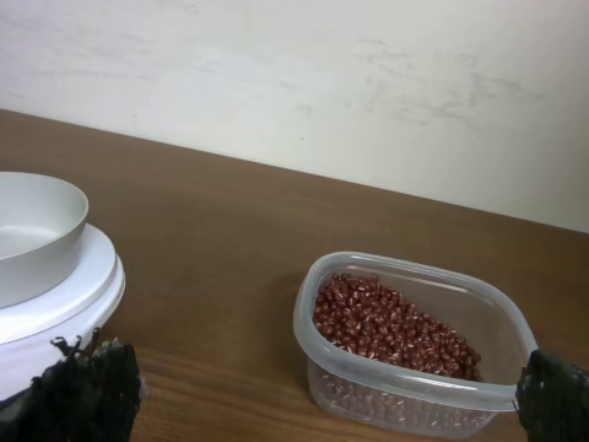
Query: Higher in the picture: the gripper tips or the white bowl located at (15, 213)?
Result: the white bowl located at (15, 213)
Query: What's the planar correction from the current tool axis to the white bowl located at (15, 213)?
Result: 25 cm left / 5 cm down
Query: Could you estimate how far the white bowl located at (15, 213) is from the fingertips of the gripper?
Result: 33 cm
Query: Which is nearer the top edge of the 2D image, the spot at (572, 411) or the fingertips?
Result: the fingertips
